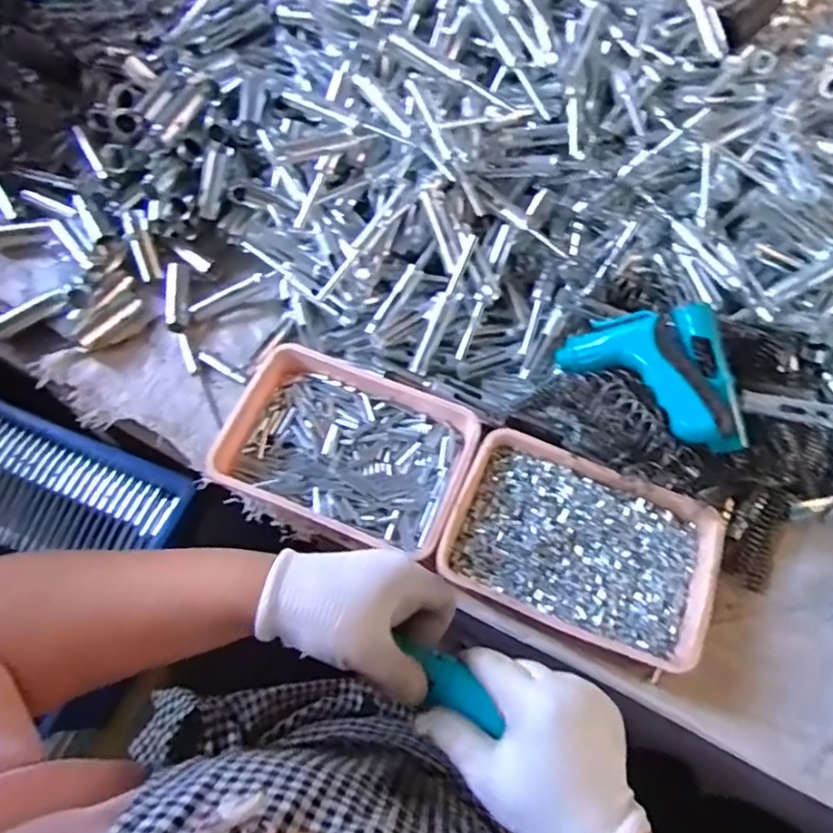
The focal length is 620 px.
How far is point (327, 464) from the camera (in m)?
0.50
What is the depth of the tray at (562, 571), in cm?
48.7
